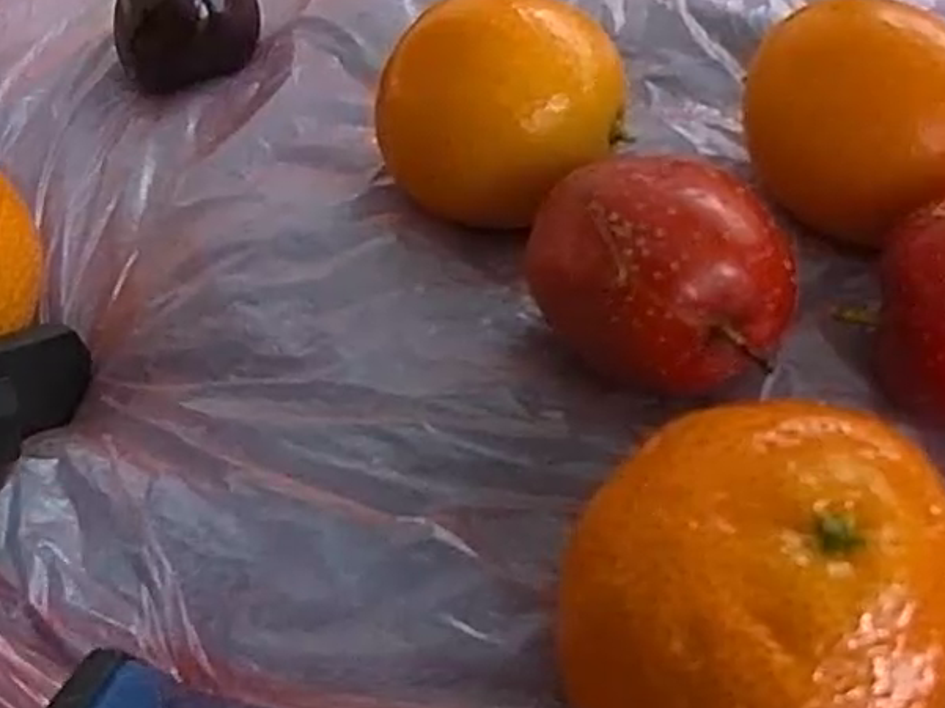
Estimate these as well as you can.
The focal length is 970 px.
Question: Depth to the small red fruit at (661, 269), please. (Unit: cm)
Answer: 11.3 cm

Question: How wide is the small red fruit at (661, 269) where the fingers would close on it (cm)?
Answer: 3.4 cm

